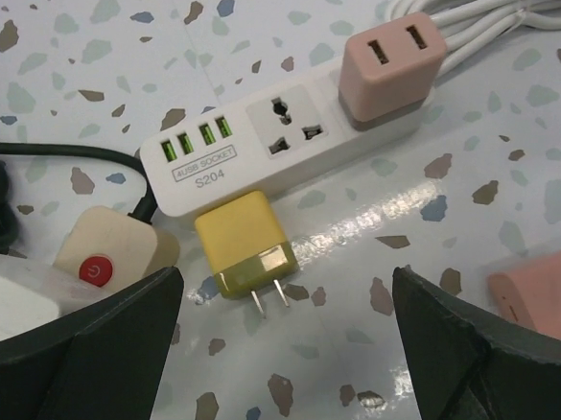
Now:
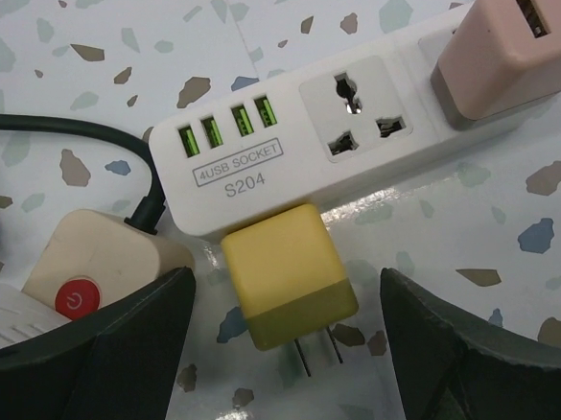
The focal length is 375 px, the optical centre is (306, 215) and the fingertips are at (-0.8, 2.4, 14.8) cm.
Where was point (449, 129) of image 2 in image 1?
[353, 131]
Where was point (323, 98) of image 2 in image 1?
[264, 115]
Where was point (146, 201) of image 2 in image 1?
[144, 200]
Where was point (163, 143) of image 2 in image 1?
[150, 153]
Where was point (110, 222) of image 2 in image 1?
[118, 215]
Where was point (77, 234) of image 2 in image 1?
[90, 222]
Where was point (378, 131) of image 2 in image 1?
[303, 136]
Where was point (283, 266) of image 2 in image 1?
[240, 234]
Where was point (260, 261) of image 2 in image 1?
[223, 231]
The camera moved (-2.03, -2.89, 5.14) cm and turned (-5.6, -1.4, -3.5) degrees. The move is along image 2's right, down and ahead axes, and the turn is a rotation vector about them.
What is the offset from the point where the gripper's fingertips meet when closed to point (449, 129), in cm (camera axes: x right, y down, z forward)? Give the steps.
In image 1: (353, 131)
Lens distortion: small
With the camera's turn undone = (353, 131) rotated by (5.6, 1.4, 3.5) degrees = (370, 95)
Shift in x = 370 − 449 = -79 px
Pixels from centre = 370 − 306 = 64 px
Depth = (focal length × move right − pixels from centre × move ahead) / shift = (375 × (-2.03) − 64 × 5.14) / (-79) = (-761.25 − 328.96) / (-79) = -1090.21 / (-79) = 13.8 cm
Right of the camera = (x − centre x) × depth / focal length = (449 − 306) × 13.8 / 375 = 5.3 cm
Down from the camera = (y − centre y) × depth / focal length = (129 − 215) × 13.8 / 375 = -3.2 cm
Offset = (right, down, depth) − fingertips = (5.3, -3.2, 13.8) − (-0.8, 2.4, 14.8) = (6.1, -5.6, -1.0) cm
Between the fingers? no
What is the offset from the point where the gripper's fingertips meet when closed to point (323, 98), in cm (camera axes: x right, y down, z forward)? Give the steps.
In image 1: (264, 115)
Lens distortion: small
With the camera's turn undone = (264, 115) rotated by (5.6, 1.4, 3.5) degrees = (280, 73)
Shift in x = 280 − 323 = -43 px
Pixels from centre = 280 − 306 = -26 px
Depth = (focal length × move right − pixels from centre × move ahead) / shift = (375 × (-2.03) − (-26) × 5.14) / (-43) = (-761.25 − (-133.64)) / (-43) = -627.61 / (-43) = 14.6 cm
Right of the camera = (x − centre x) × depth / focal length = (323 − 306) × 14.6 / 375 = 0.7 cm
Down from the camera = (y − centre y) × depth / focal length = (98 − 215) × 14.6 / 375 = -4.6 cm
Offset = (right, down, depth) − fingertips = (0.7, -4.6, 14.6) − (-0.8, 2.4, 14.8) = (1.5, -7.0, -0.2) cm
Between the fingers? no
